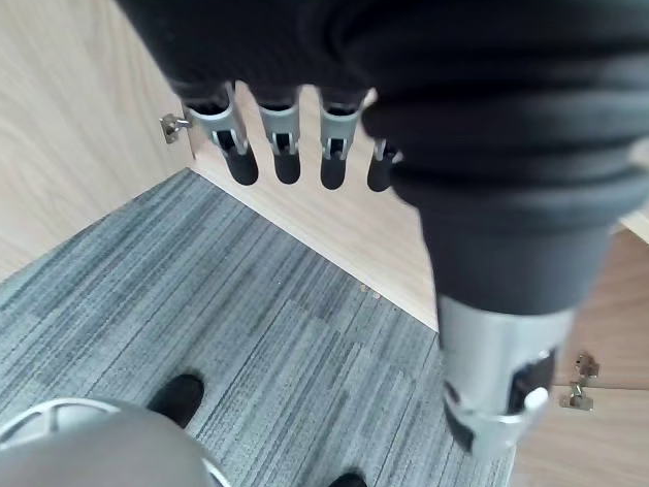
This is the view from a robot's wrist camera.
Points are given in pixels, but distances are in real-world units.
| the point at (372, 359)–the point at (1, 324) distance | 62 cm. |
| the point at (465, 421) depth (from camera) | 6 cm. |
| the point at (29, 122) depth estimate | 30 cm. |
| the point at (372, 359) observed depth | 62 cm. |
